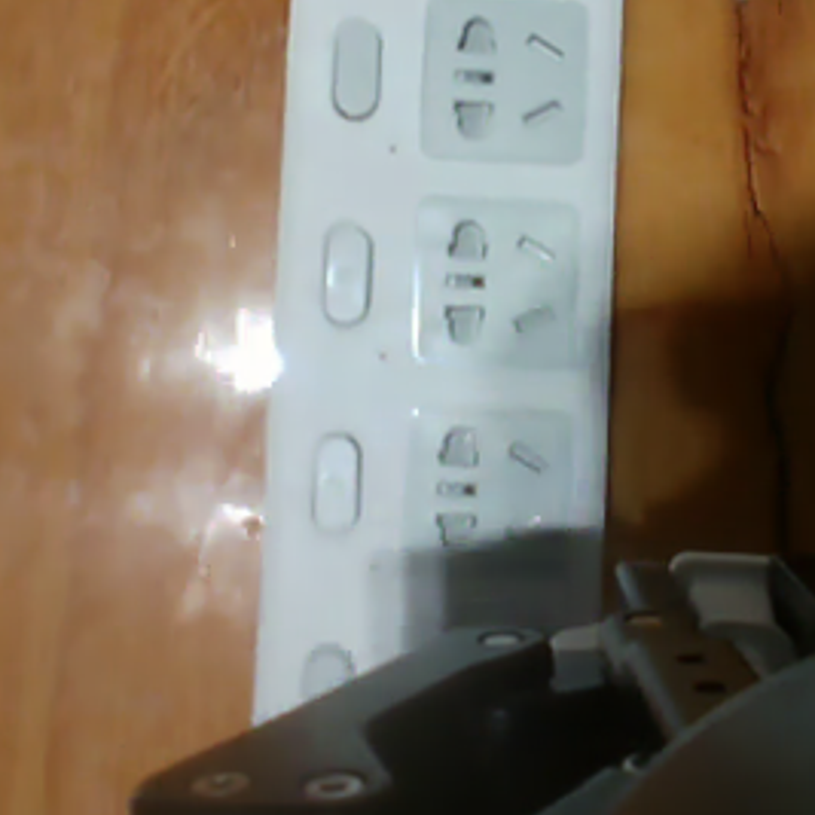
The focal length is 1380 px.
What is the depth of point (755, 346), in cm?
31.4
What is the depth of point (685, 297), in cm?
31.4
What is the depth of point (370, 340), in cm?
28.1
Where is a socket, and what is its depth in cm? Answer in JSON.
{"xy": [505, 83], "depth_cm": 28.5}
